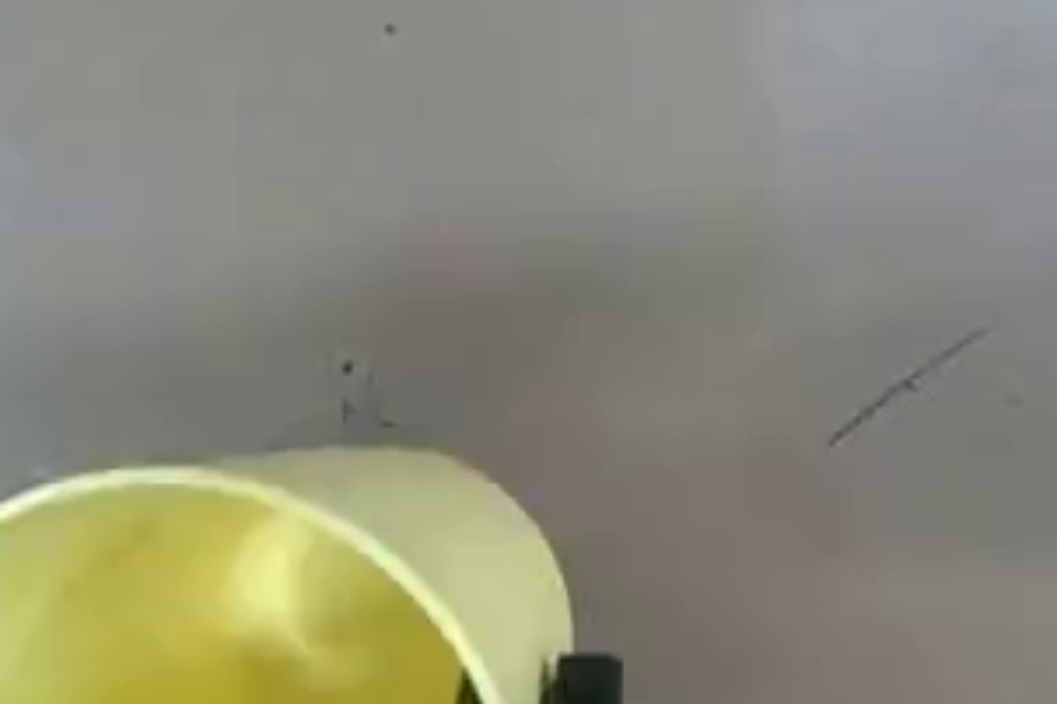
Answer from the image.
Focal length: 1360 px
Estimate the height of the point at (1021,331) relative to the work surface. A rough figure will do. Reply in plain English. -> It's 0cm up.
